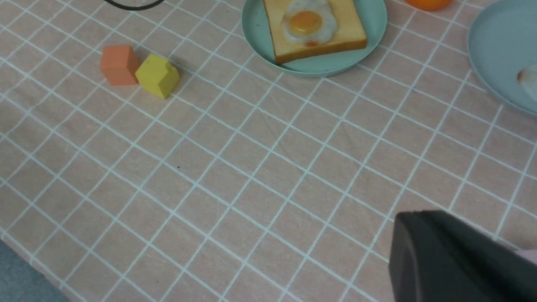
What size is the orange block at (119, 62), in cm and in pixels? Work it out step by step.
Physical size ≈ 5.0 cm
Opposite edges: (119, 45), (119, 85)
Apparent size = 85 - 45 = 40 px
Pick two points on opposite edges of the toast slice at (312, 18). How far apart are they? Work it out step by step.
Physical size ≈ 11.2 cm
Opposite edges: (269, 27), (356, 10)
Apparent size = sqrt((356 - 269)^2 + (27 - 10)^2) = 89 px
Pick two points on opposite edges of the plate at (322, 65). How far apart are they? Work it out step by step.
Physical size ≈ 18.8 cm
Opposite edges: (241, 21), (386, 21)
Apparent size = 386 - 241 = 145 px
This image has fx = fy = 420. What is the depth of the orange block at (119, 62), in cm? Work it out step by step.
Depth = focal length * physical size / apparent size = 420 * 5.0 / 40 = 52.5 cm
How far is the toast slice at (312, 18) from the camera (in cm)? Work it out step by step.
Depth = focal length * physical size / apparent size = 420 * 11.2 / 89 = 52.9 cm
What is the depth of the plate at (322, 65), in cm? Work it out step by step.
Depth = focal length * physical size / apparent size = 420 * 18.8 / 145 = 54.5 cm
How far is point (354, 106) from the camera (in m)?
0.506
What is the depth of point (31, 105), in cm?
55.0
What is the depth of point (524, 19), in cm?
54.2
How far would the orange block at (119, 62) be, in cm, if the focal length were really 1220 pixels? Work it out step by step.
Depth = focal length * physical size / apparent size = 1220 * 5.0 / 40 = 152.5 cm
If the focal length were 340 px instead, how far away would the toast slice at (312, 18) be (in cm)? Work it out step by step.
Depth = focal length * physical size / apparent size = 340 * 11.2 / 89 = 42.8 cm
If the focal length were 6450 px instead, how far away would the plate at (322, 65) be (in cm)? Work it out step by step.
Depth = focal length * physical size / apparent size = 6450 * 18.8 / 145 = 836.3 cm
